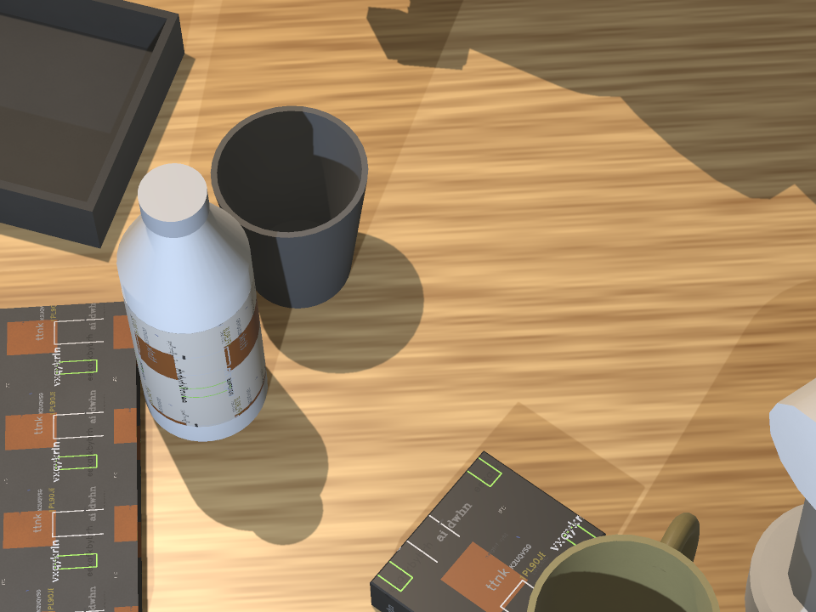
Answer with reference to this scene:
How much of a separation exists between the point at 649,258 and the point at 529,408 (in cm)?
10.3

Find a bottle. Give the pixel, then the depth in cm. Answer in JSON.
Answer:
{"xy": [192, 308], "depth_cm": 120.9}

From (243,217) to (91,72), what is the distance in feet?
0.457

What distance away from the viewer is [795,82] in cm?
141.3

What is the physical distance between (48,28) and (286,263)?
226 mm

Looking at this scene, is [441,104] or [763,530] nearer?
[763,530]

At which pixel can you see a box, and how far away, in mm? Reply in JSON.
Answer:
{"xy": [479, 546], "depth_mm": 1254}

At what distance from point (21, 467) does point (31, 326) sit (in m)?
0.076

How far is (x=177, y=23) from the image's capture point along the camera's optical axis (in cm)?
140.3

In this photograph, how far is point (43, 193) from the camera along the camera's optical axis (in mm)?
1347

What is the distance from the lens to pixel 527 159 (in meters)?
1.393

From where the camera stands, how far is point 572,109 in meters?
1.408

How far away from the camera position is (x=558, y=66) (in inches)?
55.96

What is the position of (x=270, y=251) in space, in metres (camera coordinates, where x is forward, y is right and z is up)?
(1.290, -0.064, 0.026)

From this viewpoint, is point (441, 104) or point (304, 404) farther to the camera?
point (441, 104)

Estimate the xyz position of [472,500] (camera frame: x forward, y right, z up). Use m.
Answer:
(1.266, 0.030, -0.089)

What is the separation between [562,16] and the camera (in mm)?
1438

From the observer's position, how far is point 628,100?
1.410 m

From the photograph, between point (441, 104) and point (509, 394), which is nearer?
point (509, 394)
